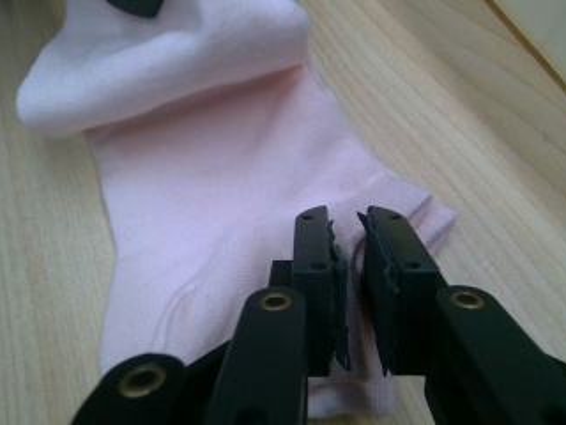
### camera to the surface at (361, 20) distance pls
Somewhere near 0.166 m.

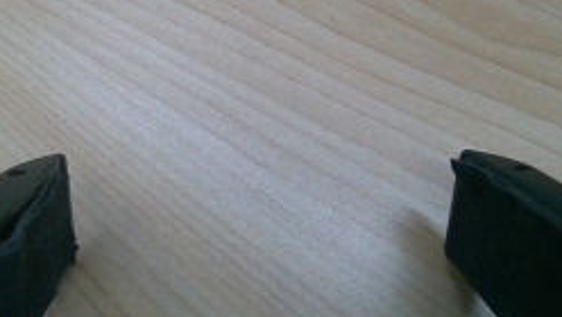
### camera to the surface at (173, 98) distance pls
Somewhere near 0.118 m.

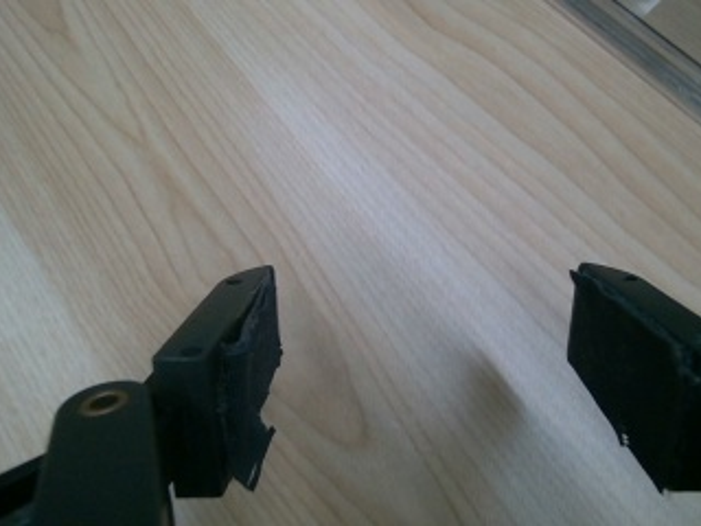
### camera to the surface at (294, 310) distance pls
Somewhere near 0.123 m.

